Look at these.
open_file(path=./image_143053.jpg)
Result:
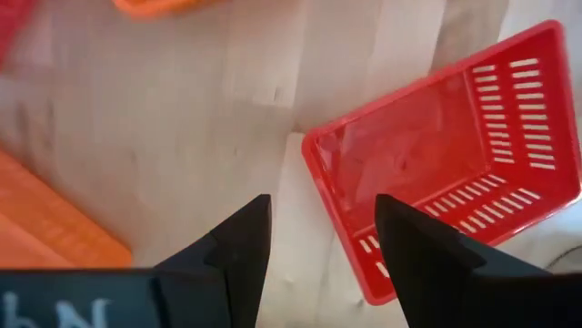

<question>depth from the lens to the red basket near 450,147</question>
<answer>around 21.7 centimeters</answer>
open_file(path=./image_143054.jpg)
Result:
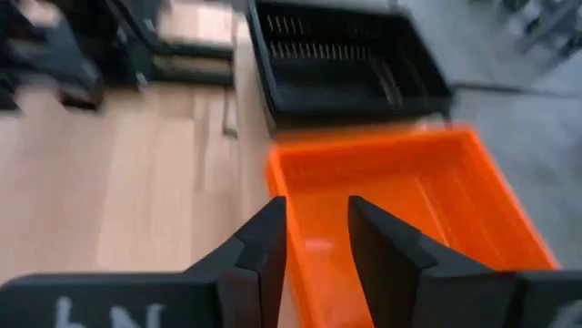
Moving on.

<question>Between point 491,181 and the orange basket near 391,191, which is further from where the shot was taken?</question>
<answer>the orange basket near 391,191</answer>
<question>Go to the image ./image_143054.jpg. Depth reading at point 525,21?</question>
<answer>around 231.9 centimeters</answer>
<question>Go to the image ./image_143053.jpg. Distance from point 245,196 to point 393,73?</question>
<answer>around 13.2 centimeters</answer>
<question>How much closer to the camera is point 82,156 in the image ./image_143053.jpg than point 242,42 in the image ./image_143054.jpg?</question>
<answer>12.2 centimeters</answer>
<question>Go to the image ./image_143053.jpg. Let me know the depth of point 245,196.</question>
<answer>around 19.7 centimeters</answer>
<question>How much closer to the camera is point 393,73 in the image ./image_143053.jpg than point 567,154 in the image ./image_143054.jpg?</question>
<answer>146.5 centimeters</answer>
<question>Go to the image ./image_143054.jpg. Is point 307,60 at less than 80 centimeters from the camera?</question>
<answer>yes</answer>
